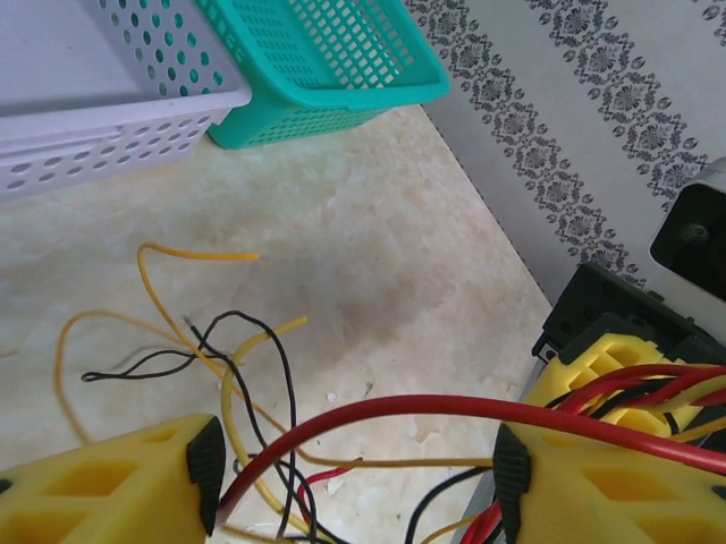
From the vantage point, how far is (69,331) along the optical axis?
0.23 m

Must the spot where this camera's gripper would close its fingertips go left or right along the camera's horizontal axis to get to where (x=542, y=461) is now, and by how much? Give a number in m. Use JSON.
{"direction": "right", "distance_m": 0.030}

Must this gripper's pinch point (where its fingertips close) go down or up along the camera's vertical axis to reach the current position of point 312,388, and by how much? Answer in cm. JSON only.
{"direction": "down", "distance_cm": 4.4}

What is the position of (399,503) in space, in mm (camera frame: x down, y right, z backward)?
(163, 32, -318)

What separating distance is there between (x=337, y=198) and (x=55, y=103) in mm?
227

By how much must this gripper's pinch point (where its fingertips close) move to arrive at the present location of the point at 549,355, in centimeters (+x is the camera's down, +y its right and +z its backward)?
(0.8, 10.2, -14.2)

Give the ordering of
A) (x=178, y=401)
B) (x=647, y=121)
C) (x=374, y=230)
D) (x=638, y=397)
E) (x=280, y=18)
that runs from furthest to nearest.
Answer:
(x=647, y=121) > (x=280, y=18) > (x=374, y=230) > (x=178, y=401) > (x=638, y=397)

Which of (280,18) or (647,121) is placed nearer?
(280,18)

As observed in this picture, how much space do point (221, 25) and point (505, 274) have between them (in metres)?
0.45

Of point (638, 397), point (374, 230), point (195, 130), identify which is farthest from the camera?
point (374, 230)

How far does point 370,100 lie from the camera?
324 mm

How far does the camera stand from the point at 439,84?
42.6 centimetres

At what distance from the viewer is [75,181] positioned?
259 mm

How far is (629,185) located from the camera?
599 millimetres

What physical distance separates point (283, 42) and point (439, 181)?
24.7 cm

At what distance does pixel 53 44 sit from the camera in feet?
0.95

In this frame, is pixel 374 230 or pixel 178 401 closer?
pixel 178 401

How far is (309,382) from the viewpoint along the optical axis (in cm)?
31.3

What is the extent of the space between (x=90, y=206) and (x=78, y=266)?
0.134 feet

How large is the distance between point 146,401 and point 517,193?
1.988 feet

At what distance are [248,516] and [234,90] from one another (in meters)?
0.25

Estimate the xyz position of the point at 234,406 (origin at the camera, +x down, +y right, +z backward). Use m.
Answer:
(0.079, -0.073, -0.270)

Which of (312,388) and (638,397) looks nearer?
(638,397)

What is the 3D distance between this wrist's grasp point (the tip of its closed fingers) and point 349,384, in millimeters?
246

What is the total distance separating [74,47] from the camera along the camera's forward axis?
301 mm

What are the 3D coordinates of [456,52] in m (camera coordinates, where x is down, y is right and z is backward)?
(-0.332, 0.151, -0.660)

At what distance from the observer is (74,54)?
0.978ft
